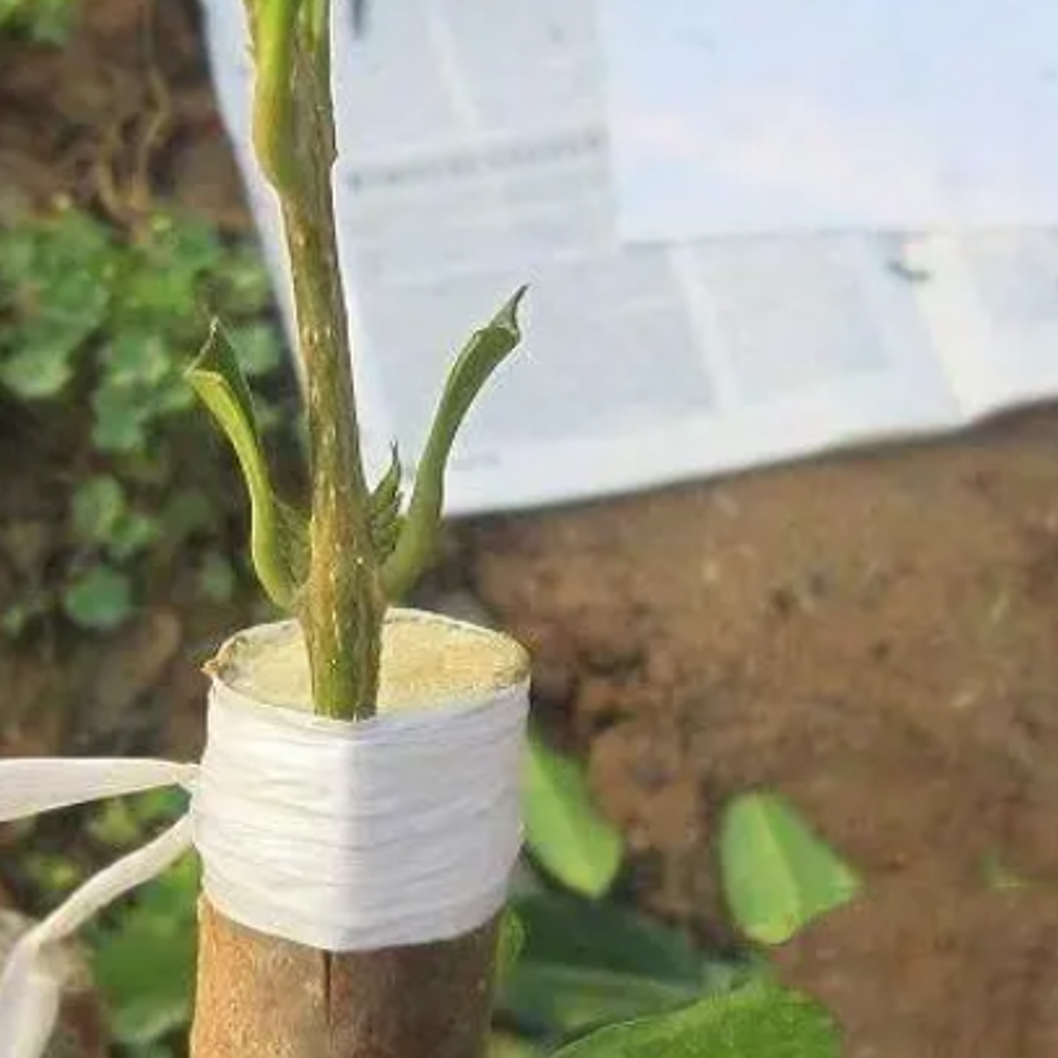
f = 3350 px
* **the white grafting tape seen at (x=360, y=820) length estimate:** 0.035 m
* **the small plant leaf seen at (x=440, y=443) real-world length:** 0.036 m
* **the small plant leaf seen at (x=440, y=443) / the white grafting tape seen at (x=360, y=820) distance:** 0.042 m
